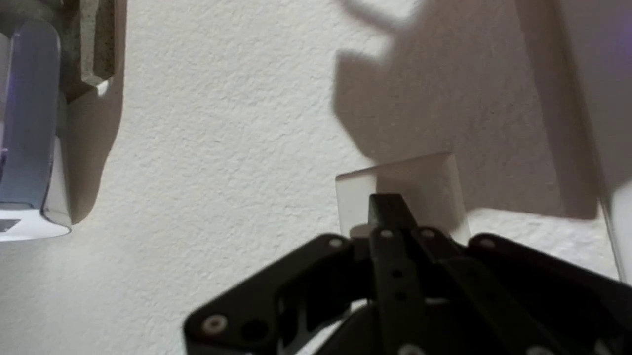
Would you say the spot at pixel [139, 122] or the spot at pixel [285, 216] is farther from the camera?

spot at pixel [139, 122]

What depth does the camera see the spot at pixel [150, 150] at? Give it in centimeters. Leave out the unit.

33.4

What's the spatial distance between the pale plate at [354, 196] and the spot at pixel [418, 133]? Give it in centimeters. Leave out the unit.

5.0

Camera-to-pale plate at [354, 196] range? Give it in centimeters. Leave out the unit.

20.9

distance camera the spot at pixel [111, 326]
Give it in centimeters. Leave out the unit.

34.0

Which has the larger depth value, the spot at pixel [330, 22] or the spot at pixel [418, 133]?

spot at pixel [330, 22]

